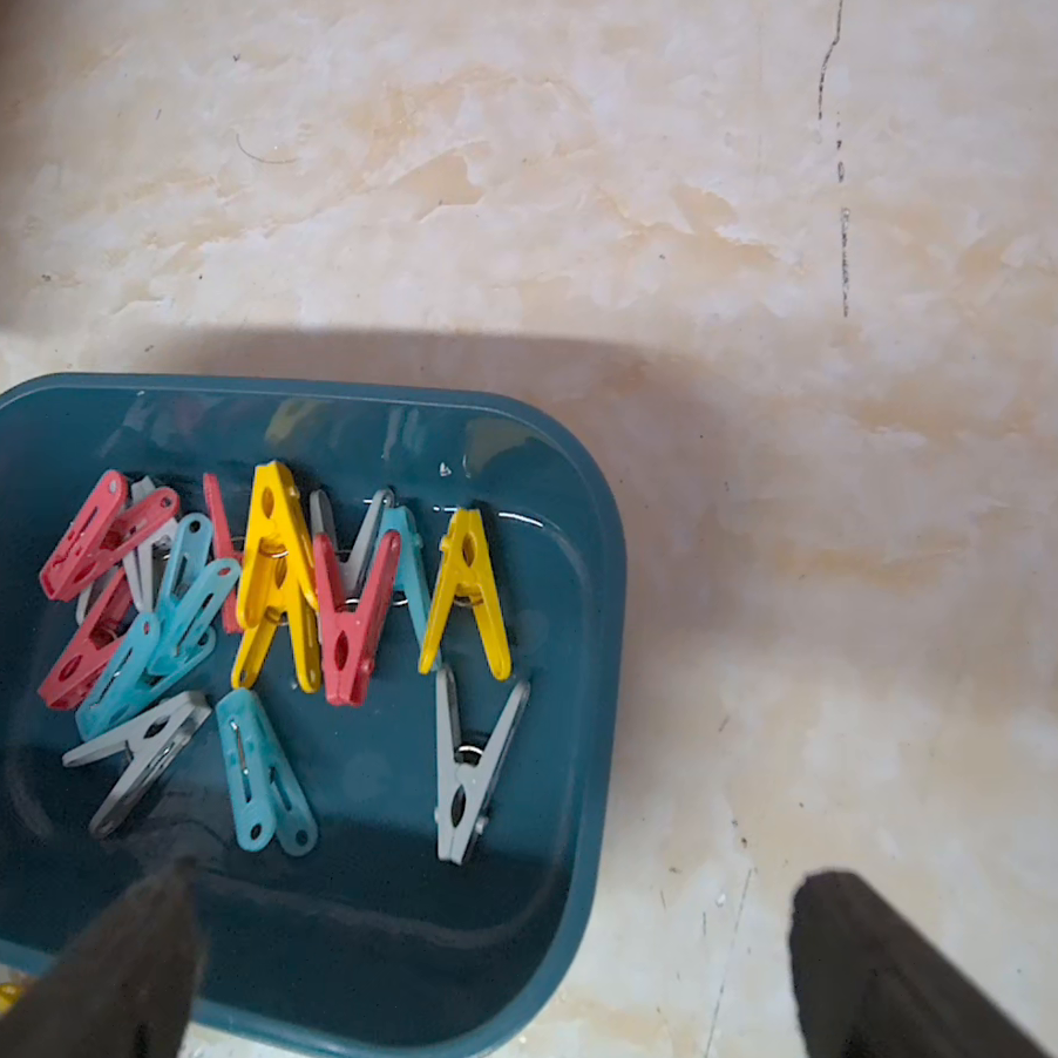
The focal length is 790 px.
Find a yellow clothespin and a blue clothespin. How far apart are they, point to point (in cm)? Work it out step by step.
Yellow clothespin: pixel (463, 580), depth ≈ 26.8 cm
Blue clothespin: pixel (259, 780), depth ≈ 25.9 cm
Gap in the image plane ≈ 9.1 cm
Depth gap = 26.8 - 25.9 = 0.9 cm
Total distance = sqrt(gap in the image plane^2 + depth gap^2) = sqrt(9.1^2 + 0.9^2) = 9.1 cm
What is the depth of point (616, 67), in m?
0.341
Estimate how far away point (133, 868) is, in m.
0.278
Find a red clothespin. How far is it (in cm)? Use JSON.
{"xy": [112, 526], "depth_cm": 30.2}
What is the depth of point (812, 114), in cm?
31.2
